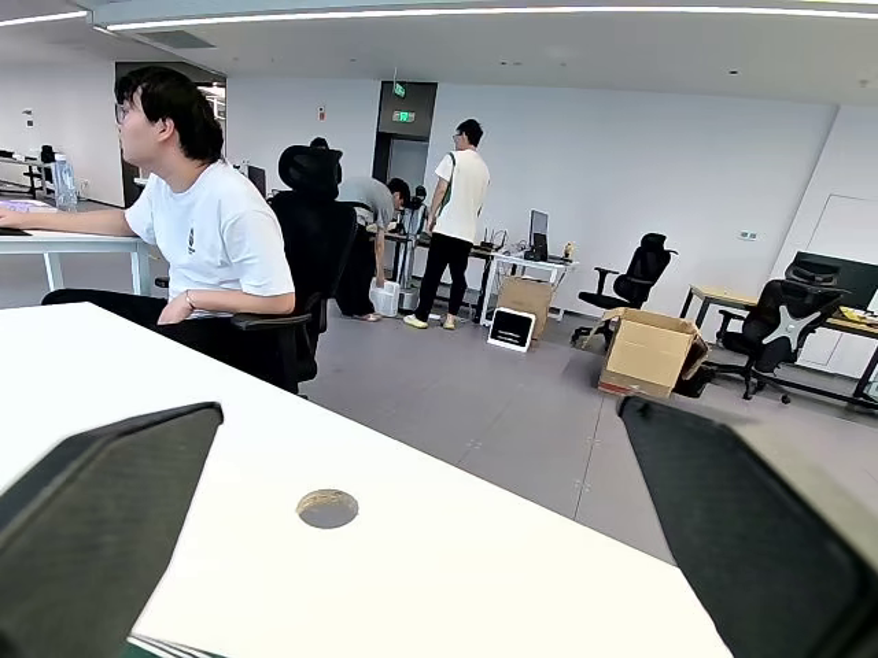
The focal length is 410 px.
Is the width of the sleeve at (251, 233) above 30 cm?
no
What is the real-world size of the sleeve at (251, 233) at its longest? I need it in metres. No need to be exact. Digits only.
0.20
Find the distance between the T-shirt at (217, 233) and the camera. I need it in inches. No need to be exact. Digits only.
40
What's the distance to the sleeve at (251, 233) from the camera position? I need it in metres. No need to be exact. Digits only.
1.01
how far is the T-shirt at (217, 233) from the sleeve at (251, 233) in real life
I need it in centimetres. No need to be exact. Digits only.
9
